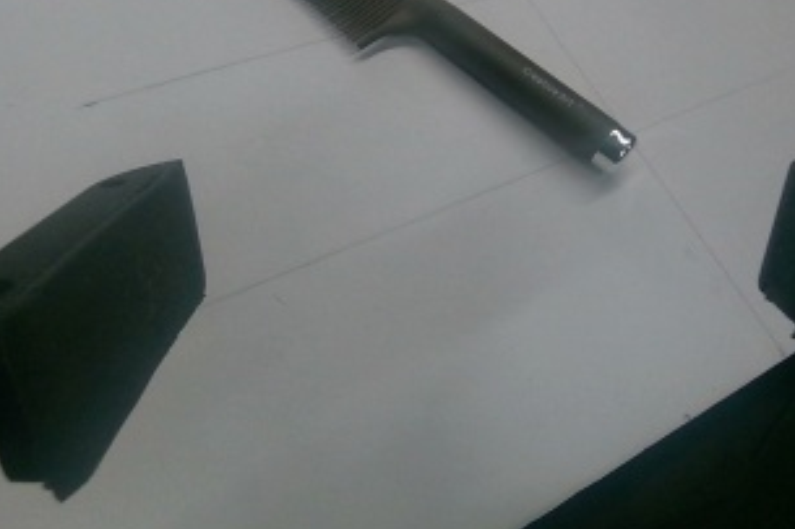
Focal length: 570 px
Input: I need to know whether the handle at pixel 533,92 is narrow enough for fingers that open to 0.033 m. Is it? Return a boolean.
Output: true
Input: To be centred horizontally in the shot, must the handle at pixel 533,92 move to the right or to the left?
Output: left
